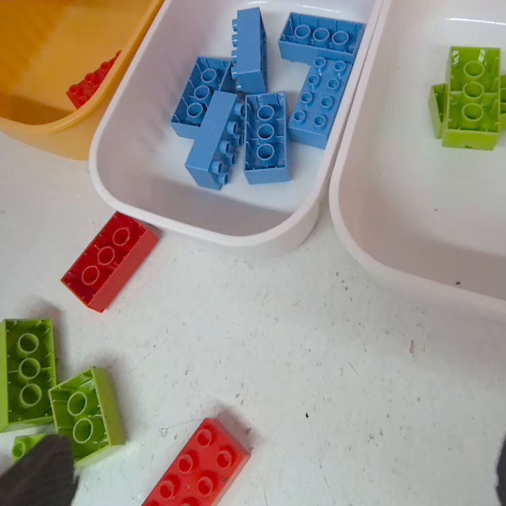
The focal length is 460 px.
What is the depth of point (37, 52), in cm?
44.5
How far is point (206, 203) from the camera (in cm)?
35.1
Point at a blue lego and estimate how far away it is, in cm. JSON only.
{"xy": [212, 71], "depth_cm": 37.2}
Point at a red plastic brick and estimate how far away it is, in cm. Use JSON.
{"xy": [203, 471], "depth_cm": 26.4}
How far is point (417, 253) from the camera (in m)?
0.307
